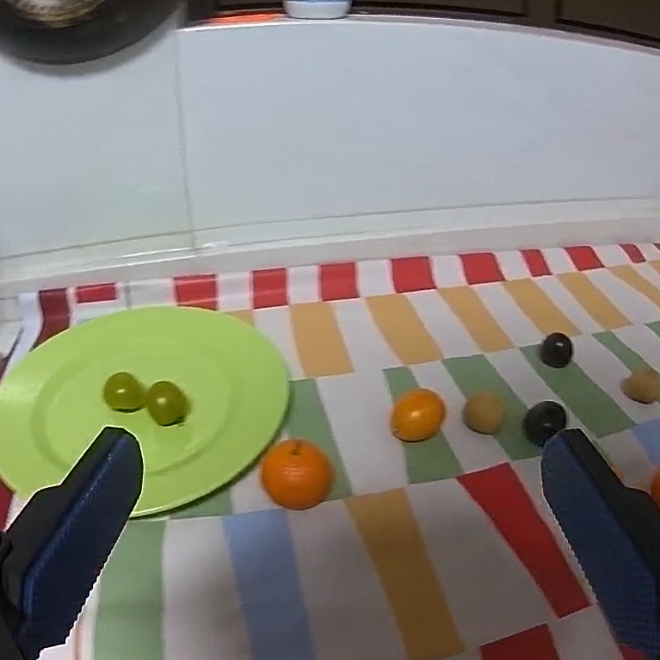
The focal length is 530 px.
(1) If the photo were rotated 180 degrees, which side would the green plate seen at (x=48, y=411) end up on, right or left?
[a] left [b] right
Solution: b
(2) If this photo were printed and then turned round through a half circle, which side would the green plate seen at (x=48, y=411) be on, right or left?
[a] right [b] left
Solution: a
